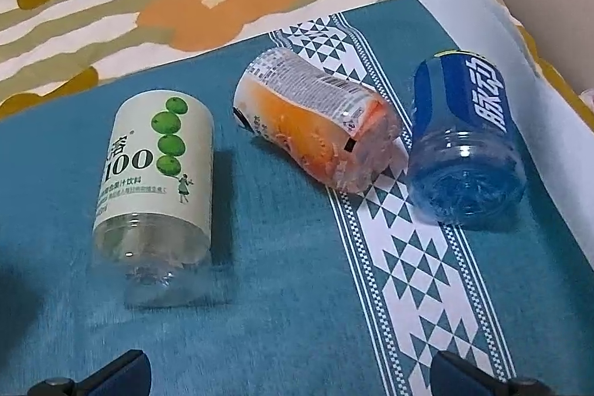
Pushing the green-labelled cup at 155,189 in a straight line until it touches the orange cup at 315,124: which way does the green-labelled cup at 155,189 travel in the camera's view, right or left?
Right.
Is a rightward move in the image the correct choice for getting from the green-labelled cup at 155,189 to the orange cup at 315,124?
Yes.
